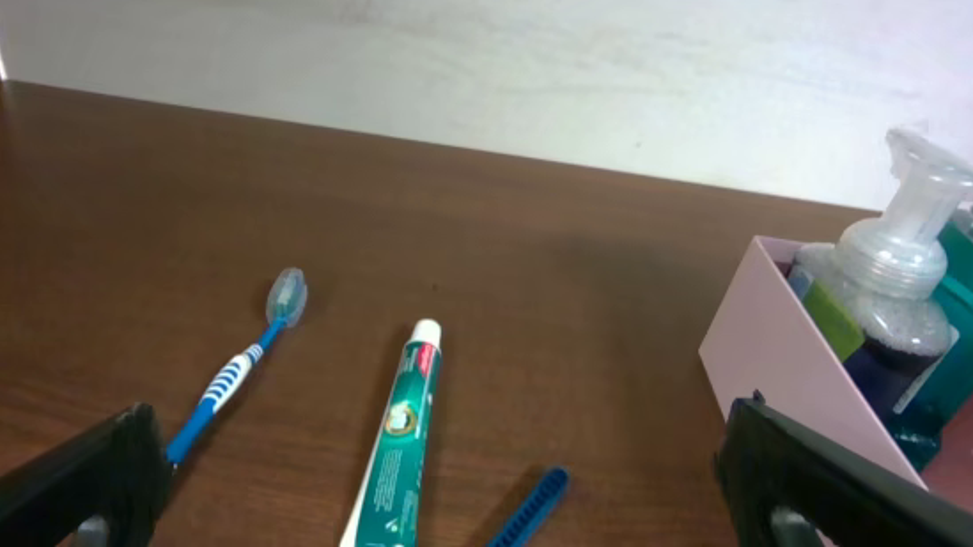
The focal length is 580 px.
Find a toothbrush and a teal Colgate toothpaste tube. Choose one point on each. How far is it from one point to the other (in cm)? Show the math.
Toothbrush: at (291, 291), depth ≈ 35.2 cm
Teal Colgate toothpaste tube: at (385, 510), depth ≈ 24.5 cm
Gap in the image plane ≈ 10.8 cm
Depth gap = 35.2 - 24.5 = 10.7 cm
Total distance = √(gap in the image plane² + depth gap²) = √(10.8² + 10.7²) = 15.2 cm
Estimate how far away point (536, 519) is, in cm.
25.6
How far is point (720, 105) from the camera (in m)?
0.576
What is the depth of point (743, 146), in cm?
59.5
